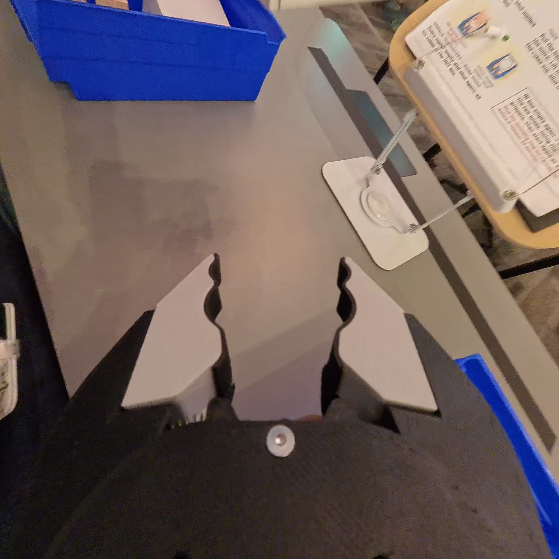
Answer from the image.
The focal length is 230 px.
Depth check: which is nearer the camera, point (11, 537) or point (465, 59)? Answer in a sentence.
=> Point (11, 537) is closer.
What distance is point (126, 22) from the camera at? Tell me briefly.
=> Close to 9.6 inches.
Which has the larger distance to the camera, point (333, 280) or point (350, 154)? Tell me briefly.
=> Point (350, 154), I'd say.
